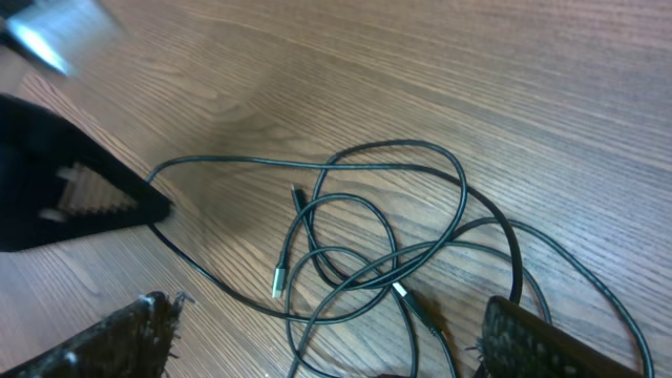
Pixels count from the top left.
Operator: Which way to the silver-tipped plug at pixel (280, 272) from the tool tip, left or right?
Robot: Left
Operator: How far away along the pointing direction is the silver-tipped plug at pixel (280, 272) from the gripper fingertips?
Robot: 18.3 cm
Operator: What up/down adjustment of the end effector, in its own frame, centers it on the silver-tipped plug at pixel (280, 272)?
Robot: Down by 13.3 cm
